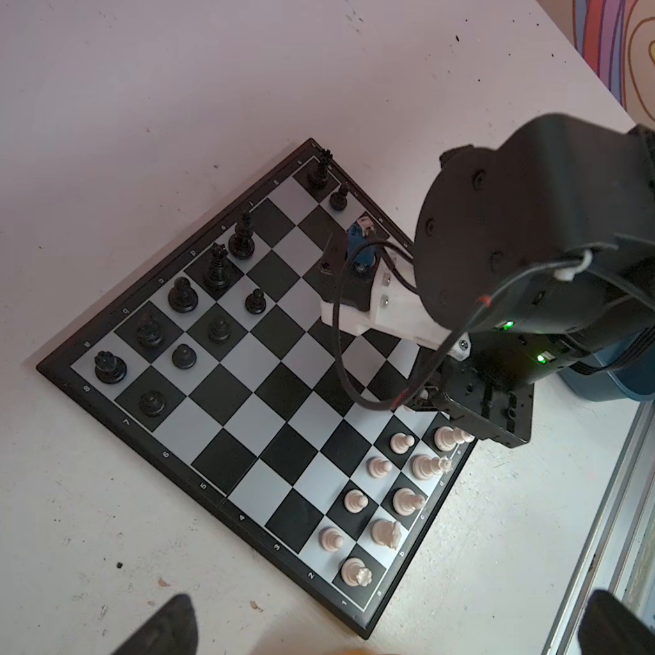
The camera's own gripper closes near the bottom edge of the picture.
> For alignment with the black-and-silver checked chessboard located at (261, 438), is a rightward move of the end effector required?
Nope
> Would the white chessmen located at (355, 574) remain out ahead of the end effector after it moves 30 cm forward?
Nope
> To grab the white pawn located at (355, 499), do I steer left or right?
Left for the white pawn located at (355, 499).
> Camera-to-black-and-silver checked chessboard range, in centimetres?
Around 32 cm.
> Along the gripper's forward direction, how far do the fingertips have left to the white pawn located at (355, 499), in centimetres?
19 cm more.
> Does the white chessmen located at (355, 574) appear on the left or right relative to the tool tip?
Looks like left.
